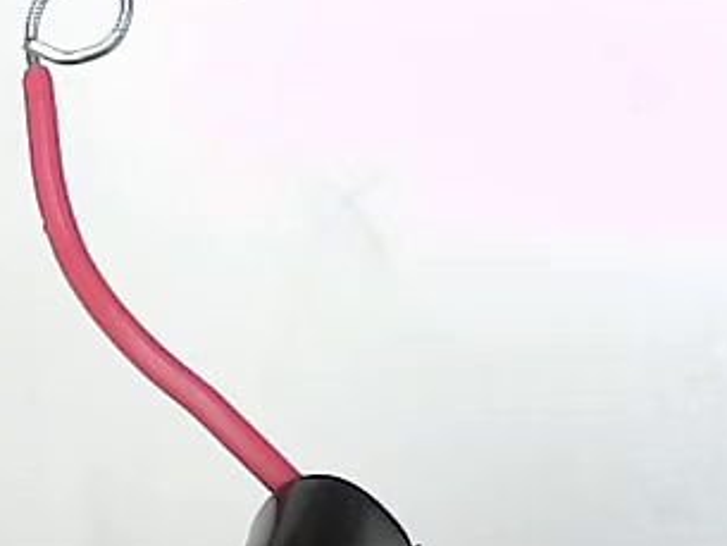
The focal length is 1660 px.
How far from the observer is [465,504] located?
0.791ft

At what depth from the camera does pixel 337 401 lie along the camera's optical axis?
0.249m

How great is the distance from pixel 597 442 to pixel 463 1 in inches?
3.10

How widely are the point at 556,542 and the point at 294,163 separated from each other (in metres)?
0.074

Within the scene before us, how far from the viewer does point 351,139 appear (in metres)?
0.265

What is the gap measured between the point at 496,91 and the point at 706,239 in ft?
0.138

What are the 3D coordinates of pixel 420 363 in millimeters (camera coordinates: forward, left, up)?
(250, -9, -14)

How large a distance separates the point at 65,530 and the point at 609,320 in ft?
0.295

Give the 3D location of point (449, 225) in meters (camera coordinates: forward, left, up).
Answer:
(0.258, -0.013, 0.007)

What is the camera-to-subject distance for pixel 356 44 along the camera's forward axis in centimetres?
27.2

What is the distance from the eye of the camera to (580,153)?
260 mm

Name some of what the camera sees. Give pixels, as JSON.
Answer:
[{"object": "red wire", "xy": [117, 320]}, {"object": "ring terminal", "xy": [82, 13]}]

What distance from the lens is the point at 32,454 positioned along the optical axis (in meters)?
0.251

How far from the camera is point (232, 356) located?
0.832ft

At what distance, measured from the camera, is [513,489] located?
0.791 feet
